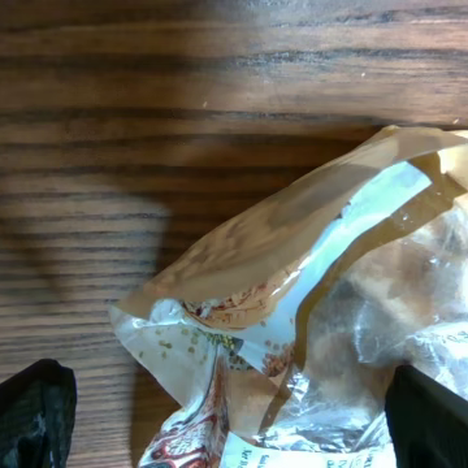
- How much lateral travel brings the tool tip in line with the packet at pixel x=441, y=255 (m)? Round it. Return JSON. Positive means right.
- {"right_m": 0.05}
